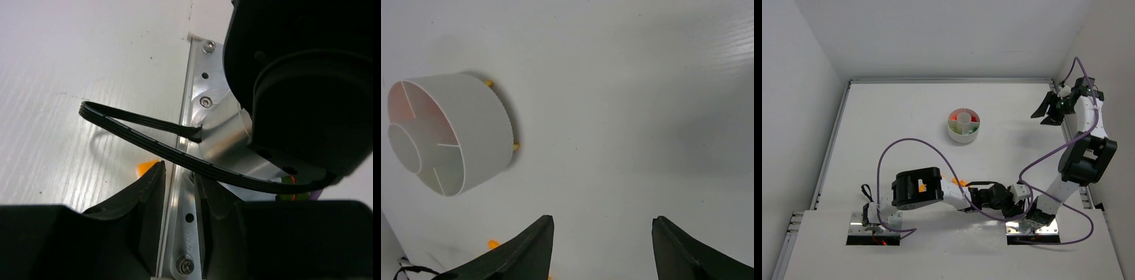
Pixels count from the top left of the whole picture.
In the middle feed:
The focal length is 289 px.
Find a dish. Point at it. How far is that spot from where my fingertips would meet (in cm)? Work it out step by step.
Where the fingertips would meet: at (602, 220), depth ≈ 14.9 cm
Dish: at (471, 124), depth ≈ 32.0 cm
Forward = object depth - fingertip depth = 32.0 - 14.9 = 17.1 cm
Right of the fingertips ≈ -14.9 cm
Down from the fingertips ≈ -8.2 cm
Straight-line distance = √(forward² + right² + down²) = √(17.1² + (-14.9)² + (-8.2)²) = 24.1 cm
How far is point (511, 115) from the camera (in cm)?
38.5
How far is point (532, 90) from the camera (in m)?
0.35
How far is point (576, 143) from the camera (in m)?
0.35
